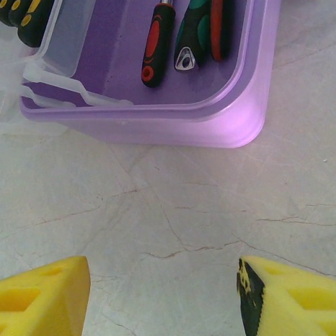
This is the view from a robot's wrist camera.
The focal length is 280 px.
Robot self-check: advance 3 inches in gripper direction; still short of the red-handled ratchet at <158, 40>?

Yes

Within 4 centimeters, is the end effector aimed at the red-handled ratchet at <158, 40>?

No

